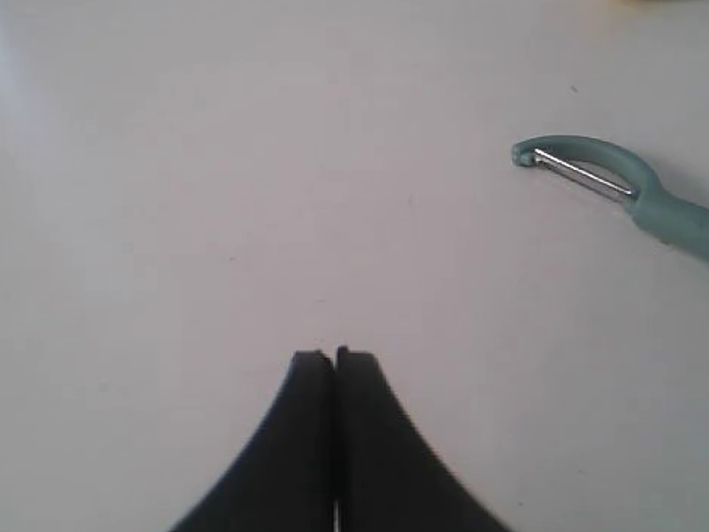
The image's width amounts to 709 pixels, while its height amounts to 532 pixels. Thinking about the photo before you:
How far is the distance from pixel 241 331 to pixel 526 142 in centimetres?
16.9

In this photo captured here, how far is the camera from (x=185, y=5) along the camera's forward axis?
0.530 m

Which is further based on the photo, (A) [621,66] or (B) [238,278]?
(A) [621,66]

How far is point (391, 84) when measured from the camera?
420 mm

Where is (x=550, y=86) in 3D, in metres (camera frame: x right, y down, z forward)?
(0.106, -0.098, 0.402)

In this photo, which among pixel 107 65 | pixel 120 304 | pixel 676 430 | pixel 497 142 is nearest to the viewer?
pixel 676 430

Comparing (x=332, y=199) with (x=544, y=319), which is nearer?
(x=544, y=319)

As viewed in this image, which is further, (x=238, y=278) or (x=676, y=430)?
(x=238, y=278)

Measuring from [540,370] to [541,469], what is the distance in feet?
0.128

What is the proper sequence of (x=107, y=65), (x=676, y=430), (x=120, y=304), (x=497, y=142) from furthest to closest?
(x=107, y=65)
(x=497, y=142)
(x=120, y=304)
(x=676, y=430)

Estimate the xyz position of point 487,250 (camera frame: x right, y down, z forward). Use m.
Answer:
(0.057, -0.007, 0.321)

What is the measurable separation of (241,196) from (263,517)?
0.299 m

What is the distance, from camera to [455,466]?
25.2cm

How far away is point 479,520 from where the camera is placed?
0.075 metres

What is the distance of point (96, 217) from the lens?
1.191 ft

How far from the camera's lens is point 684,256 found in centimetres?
30.9

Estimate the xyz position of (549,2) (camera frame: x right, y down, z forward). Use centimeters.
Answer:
(12.4, -16.8, 46.8)

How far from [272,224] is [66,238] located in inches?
3.97

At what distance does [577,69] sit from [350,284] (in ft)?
0.645

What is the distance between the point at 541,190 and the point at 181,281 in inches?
6.66

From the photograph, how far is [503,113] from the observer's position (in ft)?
1.275

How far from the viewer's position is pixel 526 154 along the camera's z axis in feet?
1.182

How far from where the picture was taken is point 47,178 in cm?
39.0
